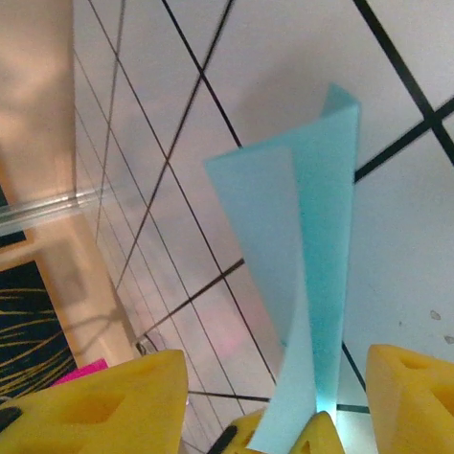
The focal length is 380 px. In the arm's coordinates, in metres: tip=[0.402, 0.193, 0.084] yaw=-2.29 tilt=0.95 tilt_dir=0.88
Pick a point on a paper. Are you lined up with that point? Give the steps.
Paper: pixel (283, 188)
Where the gripper would land if it went straight down: (440, 269)
Offset right in the image ≈ -0.077 m
Offset up in the image ≈ 0.008 m
Image right, in the arm's axes = (cos(yaw), sin(yaw)) = (cos(-2.29), sin(-2.29)) = (-0.659, -0.752)
Image up, in the arm's axes = (-sin(yaw), cos(yaw)) = (0.752, -0.659)
Move = offset right * image right + offset up * image up = -0.077 * (-0.659, -0.752) + 0.008 * (0.752, -0.659) = (0.057, 0.053) m
New position = tip + move = (0.402, 0.193) + (0.057, 0.053) = (0.459, 0.246) m
Distance to move = sqrt(0.057^2 + 0.053^2) = 0.078 m
Lined up (within 0.02 m)? 0.078 >= 0.02, so no
